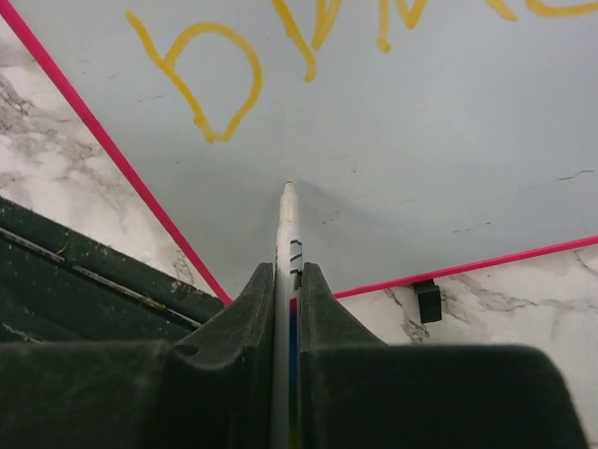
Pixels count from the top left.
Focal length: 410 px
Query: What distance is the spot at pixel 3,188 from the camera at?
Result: 0.327 m from the camera.
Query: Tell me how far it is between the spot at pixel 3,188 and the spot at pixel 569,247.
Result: I get 0.406 m.
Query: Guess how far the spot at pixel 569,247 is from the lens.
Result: Estimated at 0.222 m.
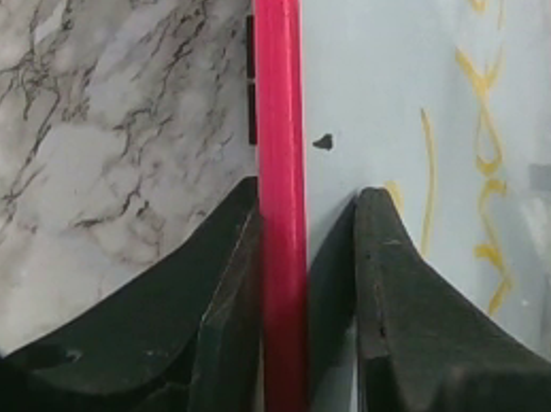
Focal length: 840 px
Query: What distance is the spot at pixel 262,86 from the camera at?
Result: 0.123 m from the camera.
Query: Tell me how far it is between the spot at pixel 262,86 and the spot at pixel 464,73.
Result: I get 0.104 m.
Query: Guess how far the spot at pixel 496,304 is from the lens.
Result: Estimated at 0.242 m.
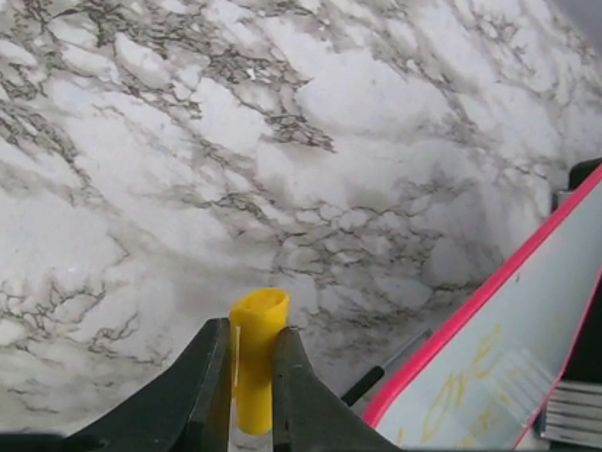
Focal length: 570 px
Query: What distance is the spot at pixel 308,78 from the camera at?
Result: 0.445 m from the camera.
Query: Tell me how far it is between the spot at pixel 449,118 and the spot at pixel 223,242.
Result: I get 0.294 m.
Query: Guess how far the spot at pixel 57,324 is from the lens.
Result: Estimated at 0.299 m.
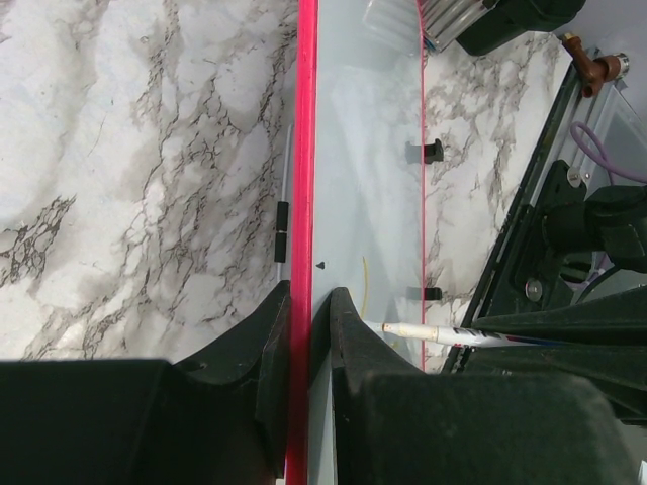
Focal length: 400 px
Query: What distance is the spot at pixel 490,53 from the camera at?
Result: 0.500 m from the camera.
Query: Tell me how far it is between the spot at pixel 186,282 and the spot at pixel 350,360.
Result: I get 0.264 m.
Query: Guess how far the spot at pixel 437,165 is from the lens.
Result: Estimated at 0.447 m.
